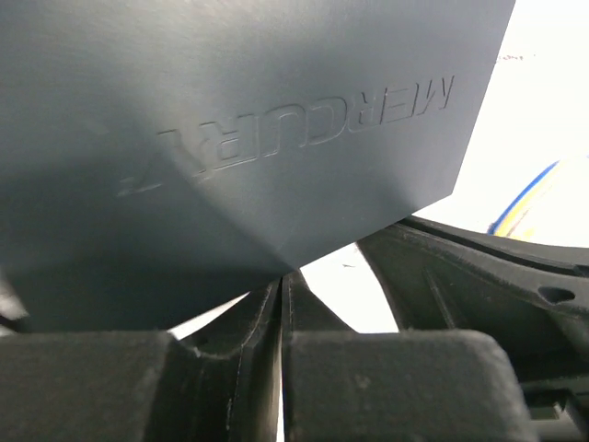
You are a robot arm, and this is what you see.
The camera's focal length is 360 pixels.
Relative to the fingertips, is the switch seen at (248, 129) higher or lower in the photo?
Higher
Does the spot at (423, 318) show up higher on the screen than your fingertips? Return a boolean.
False
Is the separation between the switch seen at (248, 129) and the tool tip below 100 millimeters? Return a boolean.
True
